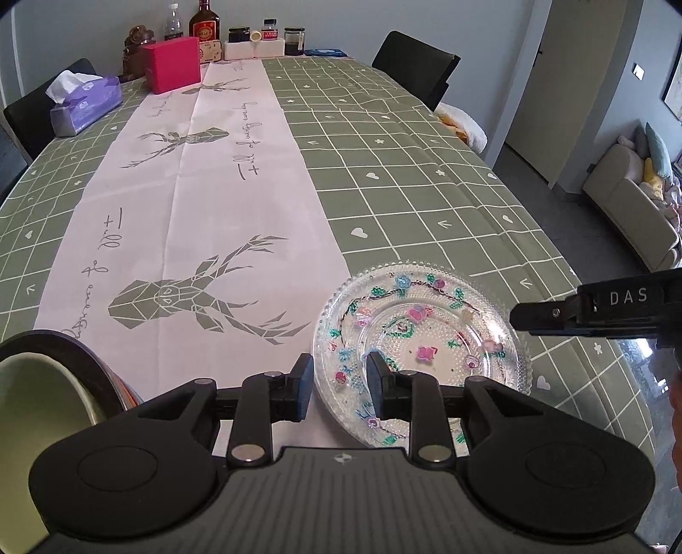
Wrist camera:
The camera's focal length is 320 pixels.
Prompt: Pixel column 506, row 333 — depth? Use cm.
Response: 20.9 cm

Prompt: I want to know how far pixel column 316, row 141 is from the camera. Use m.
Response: 0.410 m

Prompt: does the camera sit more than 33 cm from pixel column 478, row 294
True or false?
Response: false

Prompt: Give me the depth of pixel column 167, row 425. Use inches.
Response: 2.5 in

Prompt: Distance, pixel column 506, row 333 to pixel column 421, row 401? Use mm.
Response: 159 mm

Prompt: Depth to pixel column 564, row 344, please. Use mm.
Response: 242 mm

